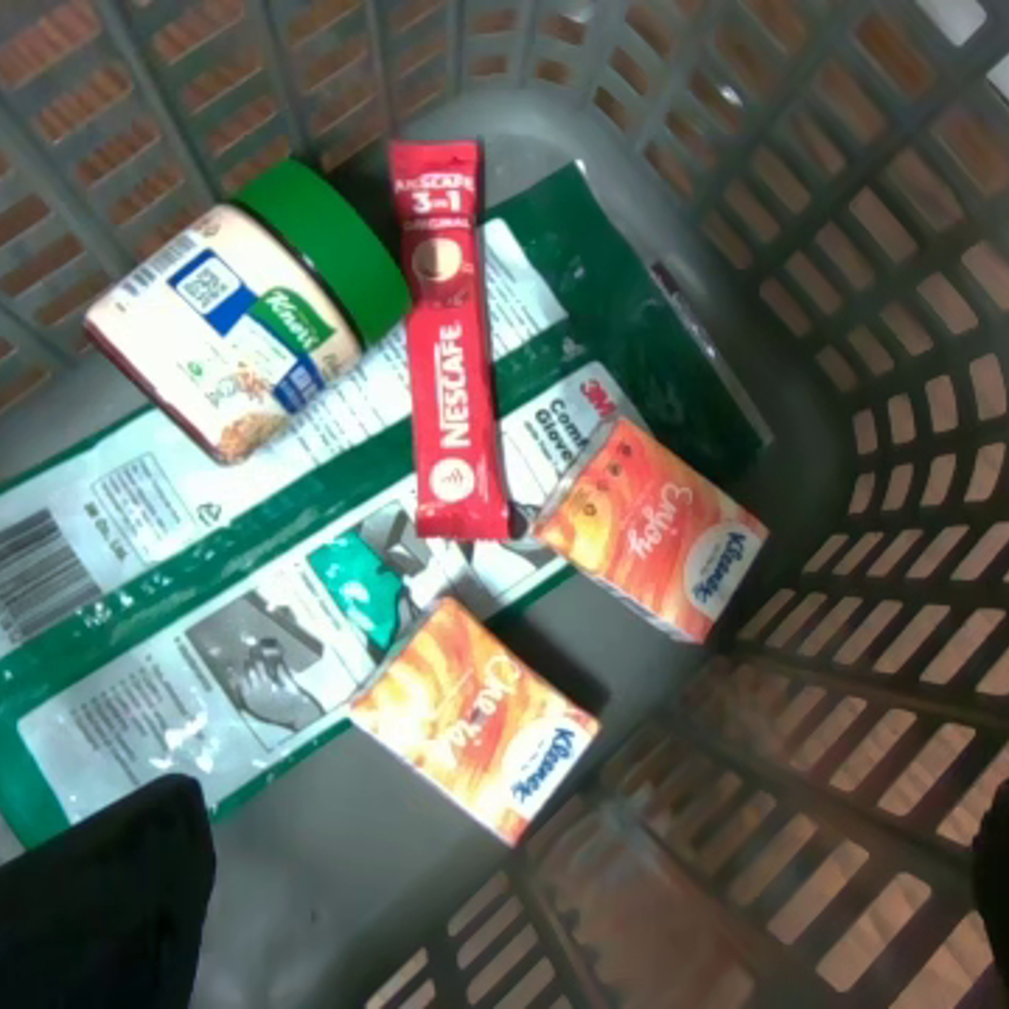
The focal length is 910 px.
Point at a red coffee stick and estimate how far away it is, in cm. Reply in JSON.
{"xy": [447, 337], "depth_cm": 33.8}
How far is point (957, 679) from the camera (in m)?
0.23
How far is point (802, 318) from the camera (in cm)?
35.8
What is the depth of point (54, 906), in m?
0.07
